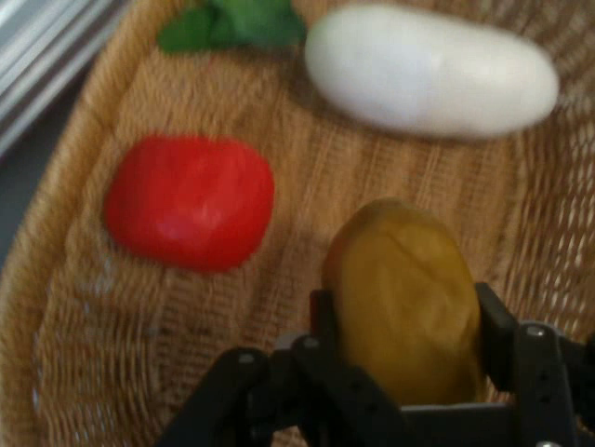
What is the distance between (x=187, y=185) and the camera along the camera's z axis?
0.25 metres

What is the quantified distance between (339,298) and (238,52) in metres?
0.20

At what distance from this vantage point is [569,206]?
0.29 metres

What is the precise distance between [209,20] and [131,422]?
0.668 feet

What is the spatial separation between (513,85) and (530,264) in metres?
0.09

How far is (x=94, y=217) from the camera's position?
0.27 m

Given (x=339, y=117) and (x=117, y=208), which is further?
(x=339, y=117)

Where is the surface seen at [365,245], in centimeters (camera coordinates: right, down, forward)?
(2.1, 0.7, 17.1)

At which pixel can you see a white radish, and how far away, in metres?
[431,70], 0.269 metres

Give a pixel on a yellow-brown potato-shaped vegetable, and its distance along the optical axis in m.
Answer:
[402, 299], 0.158 m

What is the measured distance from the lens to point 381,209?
0.19 metres

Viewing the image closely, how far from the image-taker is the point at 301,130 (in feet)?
1.02

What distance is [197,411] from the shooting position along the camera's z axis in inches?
4.38

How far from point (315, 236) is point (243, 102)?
8.5cm

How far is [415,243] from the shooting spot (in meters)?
0.17

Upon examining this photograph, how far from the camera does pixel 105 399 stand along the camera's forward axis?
25.6 centimetres

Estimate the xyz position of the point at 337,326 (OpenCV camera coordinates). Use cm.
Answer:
(1.1, 3.0, 16.5)

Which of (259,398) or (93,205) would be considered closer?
(259,398)

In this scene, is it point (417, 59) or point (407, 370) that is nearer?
point (407, 370)
